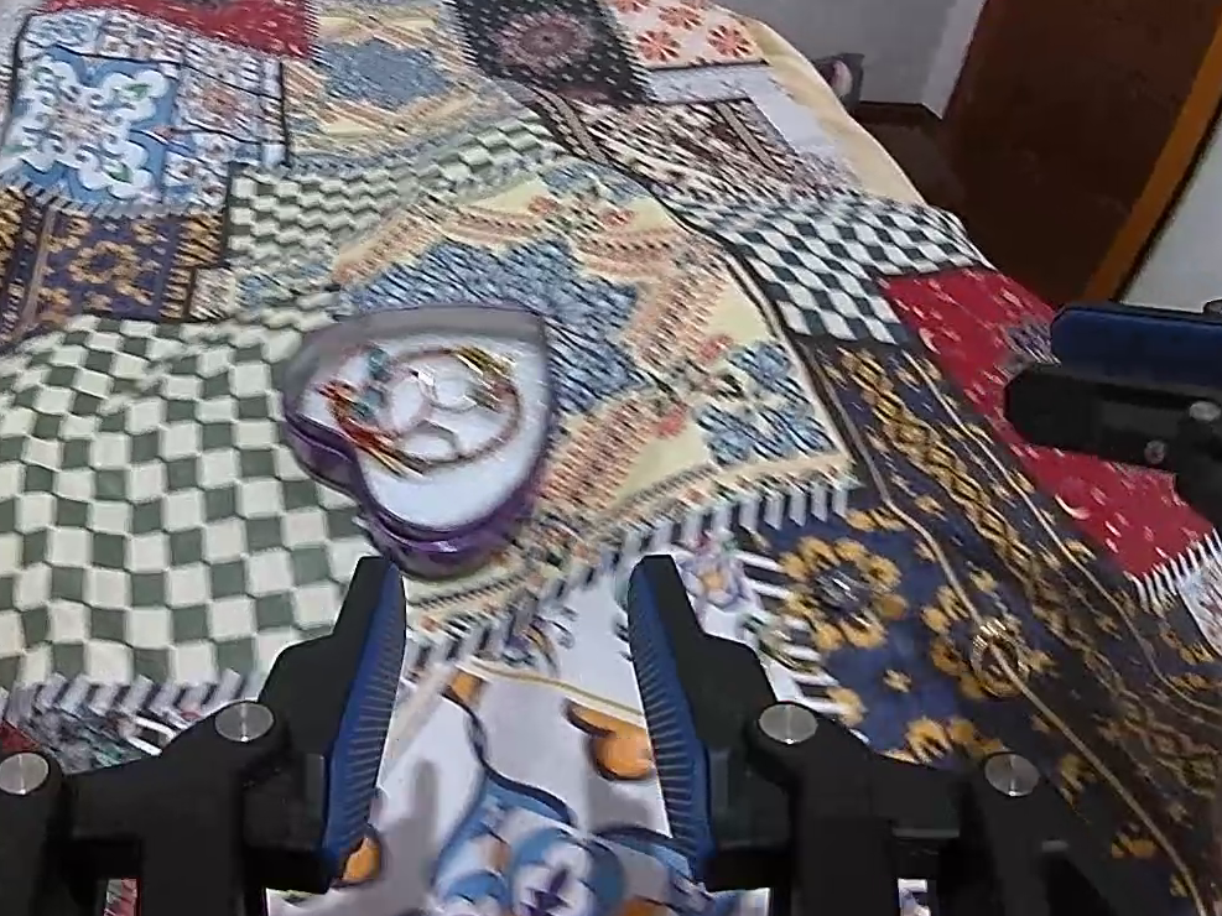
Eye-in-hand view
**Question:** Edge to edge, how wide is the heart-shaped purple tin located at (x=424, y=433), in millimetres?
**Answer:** It's about 90 millimetres across.

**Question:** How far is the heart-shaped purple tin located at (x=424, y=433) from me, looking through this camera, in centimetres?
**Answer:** The heart-shaped purple tin located at (x=424, y=433) sits about 25.7 centimetres away.

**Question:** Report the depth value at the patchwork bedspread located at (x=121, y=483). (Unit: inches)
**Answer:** Approximately 10.0 inches.

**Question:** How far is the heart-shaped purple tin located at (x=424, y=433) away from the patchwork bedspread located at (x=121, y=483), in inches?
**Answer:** Just about 4.6 inches.

